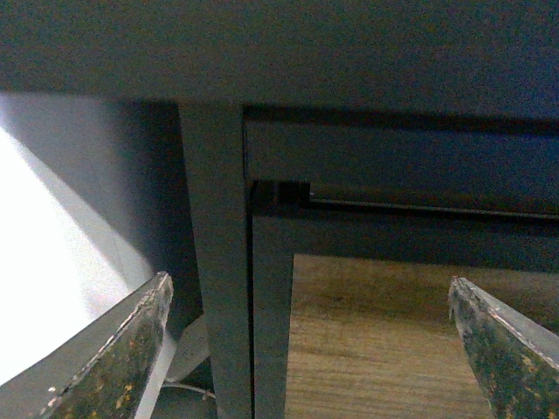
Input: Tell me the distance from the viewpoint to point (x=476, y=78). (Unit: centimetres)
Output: 13.0 cm
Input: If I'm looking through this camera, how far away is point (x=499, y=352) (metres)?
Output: 0.081 m
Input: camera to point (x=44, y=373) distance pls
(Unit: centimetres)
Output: 6.3 cm
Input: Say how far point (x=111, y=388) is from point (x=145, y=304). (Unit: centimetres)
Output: 1.9 cm
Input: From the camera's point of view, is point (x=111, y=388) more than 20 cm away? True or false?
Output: false
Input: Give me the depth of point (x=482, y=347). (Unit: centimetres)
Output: 8.6 cm
